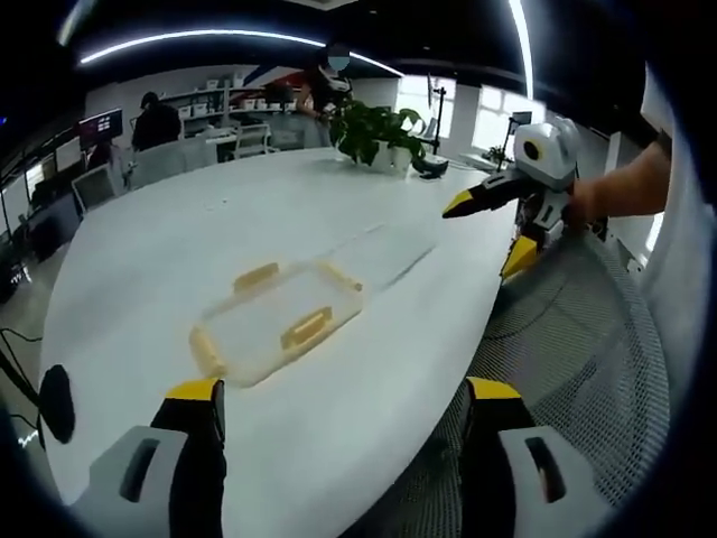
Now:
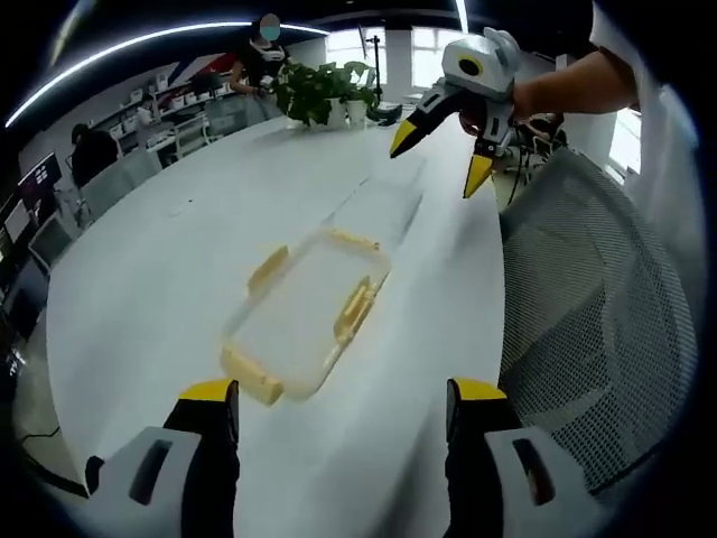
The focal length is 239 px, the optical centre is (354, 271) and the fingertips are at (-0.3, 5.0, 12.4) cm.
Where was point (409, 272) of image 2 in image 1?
[377, 317]
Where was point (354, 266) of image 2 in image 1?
[324, 294]
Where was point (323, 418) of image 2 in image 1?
[250, 409]
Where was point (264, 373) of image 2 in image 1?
[216, 355]
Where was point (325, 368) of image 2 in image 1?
[266, 370]
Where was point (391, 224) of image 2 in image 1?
[382, 271]
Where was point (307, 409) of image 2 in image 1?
[237, 396]
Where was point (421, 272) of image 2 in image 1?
[389, 320]
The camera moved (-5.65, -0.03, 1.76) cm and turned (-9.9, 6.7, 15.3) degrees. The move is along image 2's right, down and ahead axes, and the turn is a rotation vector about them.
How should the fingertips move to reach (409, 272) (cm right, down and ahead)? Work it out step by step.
Same point in image 1: (377, 317)
Lens distortion: small
With the camera's turn undone = (377, 317) rotated by (9.9, -6.7, -15.3) degrees = (355, 272)
Shift in x = 355 - 409 = -54 px
Pixels from centre = 355 - 354 = 1 px
Depth = (focal length * move right - pixels from centre * move ahead) / shift = (239 * (-5.65) - 1 * 1.76) / (-54) = (-1350.35 - 1.76) / (-54) = -1352.11 / (-54) = 25.0 cm
Right of the camera: about 5.9 cm
Down from the camera: about 0.2 cm
Offset = (right, down, depth) - fingertips = (5.9, 0.2, 25.0) - (-0.3, 5.0, 12.4) = (6.2, -4.8, 12.6) cm
Between the fingers? no
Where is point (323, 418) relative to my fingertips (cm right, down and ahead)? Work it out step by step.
Same point in image 1: (250, 409)
Lens distortion: too large to triangulate
Depth by eye: about 15.0 cm
Right of the camera: about -2.3 cm
Down from the camera: about 10.8 cm
Offset = (right, down, depth) - fingertips = (-2.3, 10.8, 15.0) - (-0.3, 5.0, 12.4) = (-2.0, 5.8, 2.6) cm
Between the fingers? no
